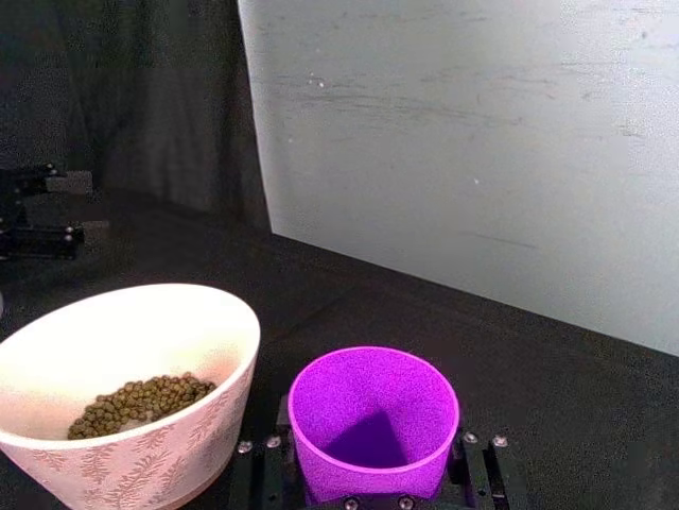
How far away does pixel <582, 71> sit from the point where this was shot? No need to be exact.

Its depth is about 0.55m.

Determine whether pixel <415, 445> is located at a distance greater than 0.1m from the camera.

Yes.

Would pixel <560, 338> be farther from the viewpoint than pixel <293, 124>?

No.

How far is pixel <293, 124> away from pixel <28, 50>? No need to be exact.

Best guess: 0.47m.

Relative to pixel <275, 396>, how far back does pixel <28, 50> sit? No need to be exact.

By about 0.39m.

